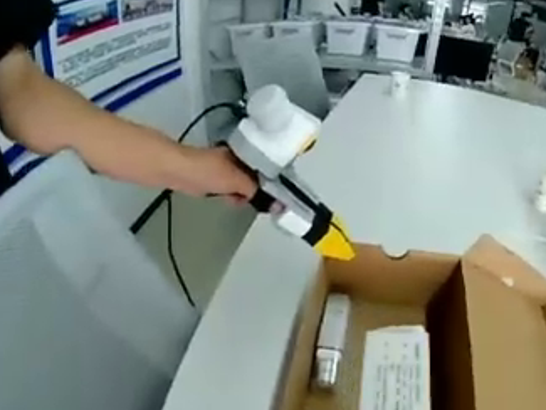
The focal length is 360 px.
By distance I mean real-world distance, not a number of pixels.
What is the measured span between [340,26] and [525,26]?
467.1 cm

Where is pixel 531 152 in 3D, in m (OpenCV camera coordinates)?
(0.714, -0.199, 0.823)

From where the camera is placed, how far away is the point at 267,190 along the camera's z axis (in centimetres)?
34.6

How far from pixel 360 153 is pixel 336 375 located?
54.6 cm

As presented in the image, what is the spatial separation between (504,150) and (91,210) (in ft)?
3.11

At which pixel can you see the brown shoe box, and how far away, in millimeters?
(511, 368), 248 millimeters

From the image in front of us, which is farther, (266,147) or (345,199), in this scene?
(345,199)

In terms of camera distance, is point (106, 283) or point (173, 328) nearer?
point (106, 283)

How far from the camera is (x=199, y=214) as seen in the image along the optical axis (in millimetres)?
2009

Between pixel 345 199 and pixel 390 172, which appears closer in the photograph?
pixel 345 199

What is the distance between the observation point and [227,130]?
2.64 m

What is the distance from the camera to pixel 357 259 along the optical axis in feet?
1.27

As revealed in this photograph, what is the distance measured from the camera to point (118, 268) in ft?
1.15

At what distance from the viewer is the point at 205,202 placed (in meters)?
2.10

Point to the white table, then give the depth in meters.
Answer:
(444, 150), 0.791 meters

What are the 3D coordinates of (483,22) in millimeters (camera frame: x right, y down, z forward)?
(3126, -3412, 4789)

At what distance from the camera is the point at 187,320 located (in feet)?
1.39

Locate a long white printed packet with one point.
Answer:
(393,402)

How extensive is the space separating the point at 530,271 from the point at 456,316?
0.12 m

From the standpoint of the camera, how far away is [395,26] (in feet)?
6.49

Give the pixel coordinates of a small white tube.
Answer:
(331, 340)
